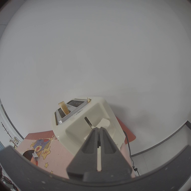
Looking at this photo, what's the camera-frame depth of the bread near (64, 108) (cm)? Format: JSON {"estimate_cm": 14}
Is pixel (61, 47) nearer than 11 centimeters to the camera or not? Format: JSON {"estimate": false}
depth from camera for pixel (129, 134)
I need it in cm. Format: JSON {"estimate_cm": 33}
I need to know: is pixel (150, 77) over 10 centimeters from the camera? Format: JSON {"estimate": true}
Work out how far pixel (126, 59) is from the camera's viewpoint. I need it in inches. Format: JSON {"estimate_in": 9}
